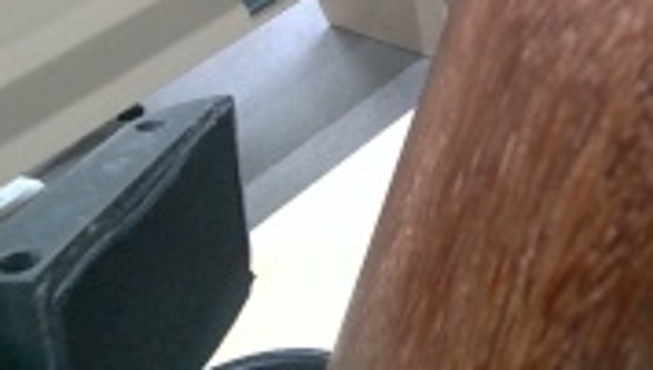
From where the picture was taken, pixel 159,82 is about 4.6 ft away.
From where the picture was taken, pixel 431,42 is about 5.7 ft away.
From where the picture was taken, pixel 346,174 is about 1.5 ft away.
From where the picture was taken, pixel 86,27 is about 4.3 ft away.
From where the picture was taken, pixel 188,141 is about 0.3 ft away.
